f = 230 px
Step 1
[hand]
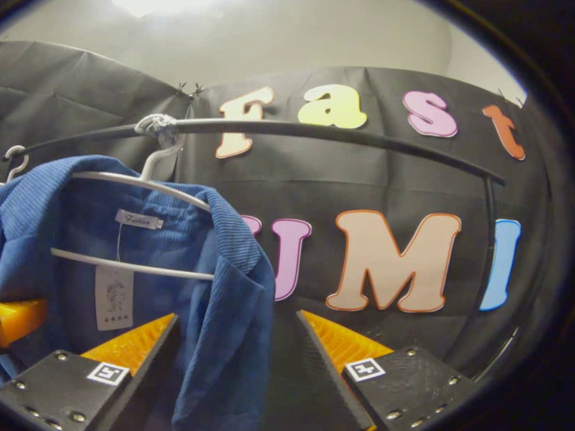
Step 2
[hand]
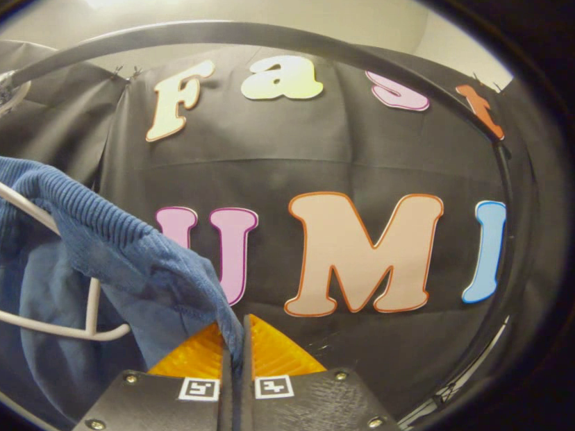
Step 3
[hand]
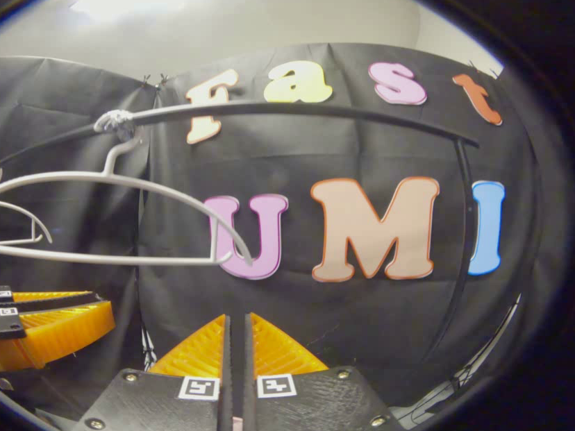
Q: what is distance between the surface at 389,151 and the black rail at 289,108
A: I get 45.0 centimeters.
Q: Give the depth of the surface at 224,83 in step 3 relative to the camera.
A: It's about 73.7 centimeters away.
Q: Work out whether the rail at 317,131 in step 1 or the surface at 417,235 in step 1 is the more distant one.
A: Probably the surface at 417,235 in step 1.
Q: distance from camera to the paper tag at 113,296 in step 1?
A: I'd estimate 15.1 centimeters.
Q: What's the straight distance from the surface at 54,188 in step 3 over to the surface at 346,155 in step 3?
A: About 90.6 centimeters.
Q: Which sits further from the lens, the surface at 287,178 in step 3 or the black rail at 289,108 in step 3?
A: The farther one is the surface at 287,178 in step 3.
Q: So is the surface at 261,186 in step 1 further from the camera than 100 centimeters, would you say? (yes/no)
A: No
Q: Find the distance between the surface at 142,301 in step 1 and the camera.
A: The camera is 17.9 centimeters from the surface at 142,301 in step 1.
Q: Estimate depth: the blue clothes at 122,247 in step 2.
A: I'd estimate 8.9 centimeters.
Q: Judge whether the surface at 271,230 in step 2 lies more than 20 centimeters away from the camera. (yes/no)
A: Yes
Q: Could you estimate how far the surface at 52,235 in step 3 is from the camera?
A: That's 38.1 centimeters.
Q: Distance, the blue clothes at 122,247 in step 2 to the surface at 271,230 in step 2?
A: ~38.4 centimeters
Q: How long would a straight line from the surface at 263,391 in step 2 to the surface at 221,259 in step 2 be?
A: 44.9 centimeters
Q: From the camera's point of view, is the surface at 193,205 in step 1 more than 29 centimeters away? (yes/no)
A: No
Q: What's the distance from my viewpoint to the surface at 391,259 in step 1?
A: 51.2 centimeters.
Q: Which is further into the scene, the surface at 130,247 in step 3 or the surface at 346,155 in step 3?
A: The farther one is the surface at 130,247 in step 3.
